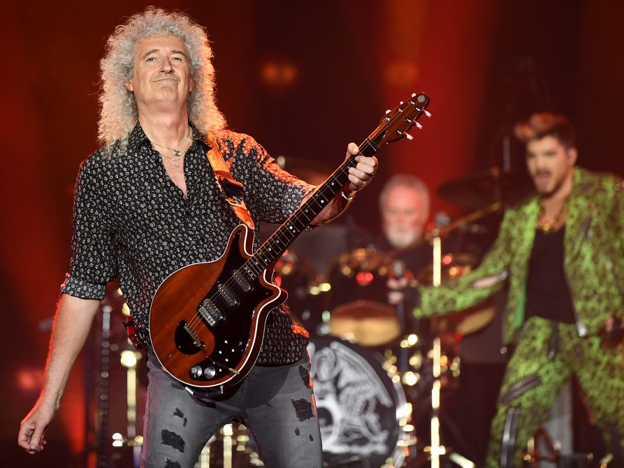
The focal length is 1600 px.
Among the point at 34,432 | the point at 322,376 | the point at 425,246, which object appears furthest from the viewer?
the point at 425,246

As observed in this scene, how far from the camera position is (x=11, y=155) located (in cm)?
1555

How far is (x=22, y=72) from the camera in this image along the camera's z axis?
15322mm

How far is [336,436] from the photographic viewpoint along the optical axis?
1198 cm

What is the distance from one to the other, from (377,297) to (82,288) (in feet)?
27.1

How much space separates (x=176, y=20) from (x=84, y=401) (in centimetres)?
1026

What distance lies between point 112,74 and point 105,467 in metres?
6.10

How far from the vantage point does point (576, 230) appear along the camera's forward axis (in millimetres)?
13296

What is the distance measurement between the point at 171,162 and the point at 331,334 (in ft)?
24.1

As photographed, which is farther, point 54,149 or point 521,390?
point 54,149

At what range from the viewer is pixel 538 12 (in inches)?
612

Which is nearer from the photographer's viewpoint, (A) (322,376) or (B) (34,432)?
(B) (34,432)

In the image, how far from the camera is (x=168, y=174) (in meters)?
5.58

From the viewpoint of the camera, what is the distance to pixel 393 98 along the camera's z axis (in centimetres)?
1592

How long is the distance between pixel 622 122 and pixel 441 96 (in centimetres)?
183

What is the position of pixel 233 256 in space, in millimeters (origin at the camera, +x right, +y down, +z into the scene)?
(-260, 73, 5295)

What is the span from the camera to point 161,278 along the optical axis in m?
5.42

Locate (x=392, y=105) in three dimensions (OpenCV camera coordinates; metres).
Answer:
(0.79, -1.27, 15.84)

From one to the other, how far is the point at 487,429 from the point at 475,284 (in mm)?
1424

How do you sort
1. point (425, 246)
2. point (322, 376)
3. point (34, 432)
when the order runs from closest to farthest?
1. point (34, 432)
2. point (322, 376)
3. point (425, 246)

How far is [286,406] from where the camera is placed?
5354 millimetres

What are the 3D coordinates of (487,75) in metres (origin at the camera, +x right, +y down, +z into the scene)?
(1.72, -1.56, 15.74)

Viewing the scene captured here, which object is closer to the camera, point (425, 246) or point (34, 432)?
point (34, 432)
